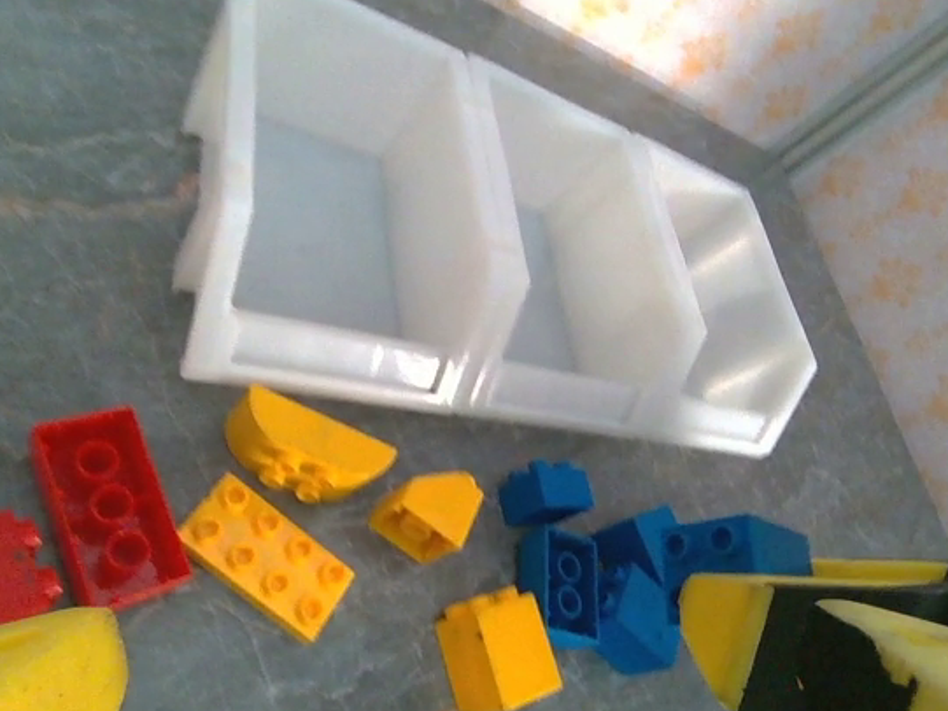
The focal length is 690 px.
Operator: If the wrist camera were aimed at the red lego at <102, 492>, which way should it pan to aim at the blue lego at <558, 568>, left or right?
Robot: right
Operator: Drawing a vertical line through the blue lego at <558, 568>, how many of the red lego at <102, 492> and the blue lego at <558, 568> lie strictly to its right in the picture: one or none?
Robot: none
